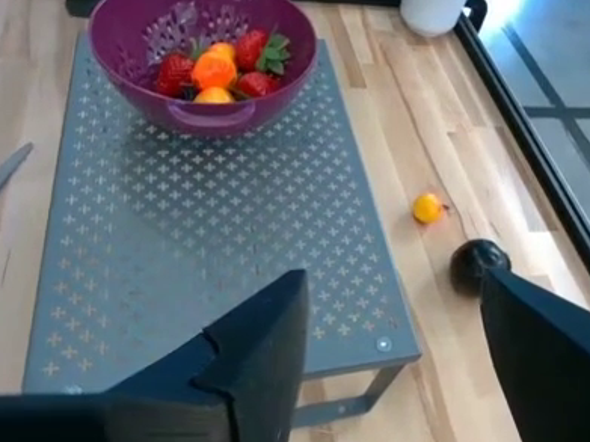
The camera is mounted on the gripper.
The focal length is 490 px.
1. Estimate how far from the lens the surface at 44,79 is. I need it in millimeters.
The camera is 595 millimeters from the surface at 44,79.
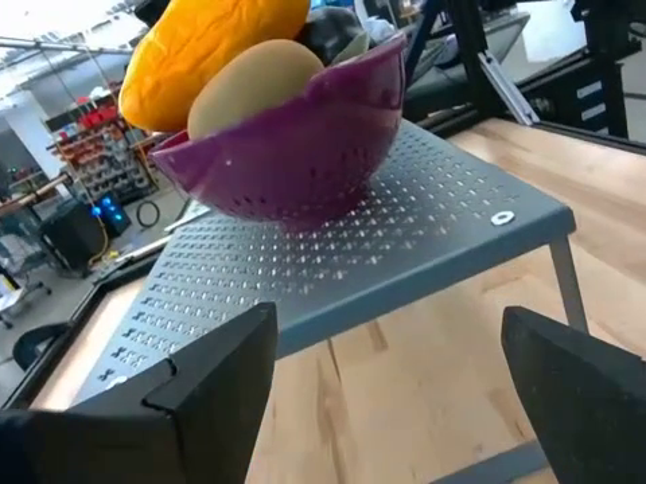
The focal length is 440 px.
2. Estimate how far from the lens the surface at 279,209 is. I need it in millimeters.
The camera is 230 millimeters from the surface at 279,209.
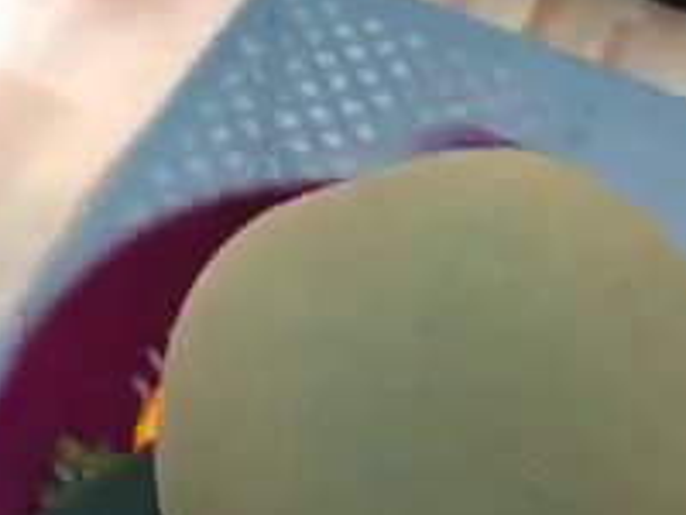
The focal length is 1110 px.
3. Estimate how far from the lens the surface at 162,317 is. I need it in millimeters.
The camera is 243 millimeters from the surface at 162,317.
